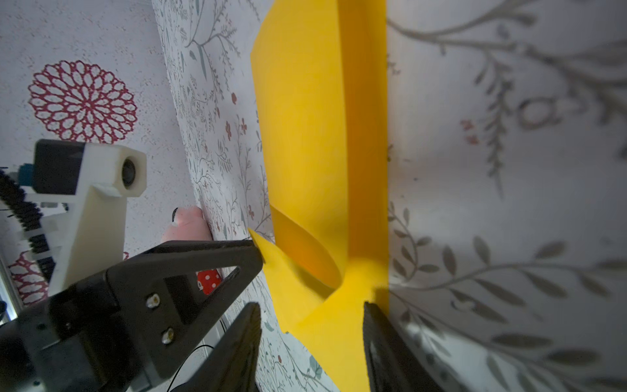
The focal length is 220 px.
toward the yellow paper located at [318, 49], the camera-relative depth direction for the plush toy located at [188, 227]: closer
In this picture, the plush toy located at [188, 227] is positioned, with respect to the yellow paper located at [318, 49], to the left.
Vertical direction of the plush toy located at [188, 227] from the yellow paper located at [318, 49] in the frame: down
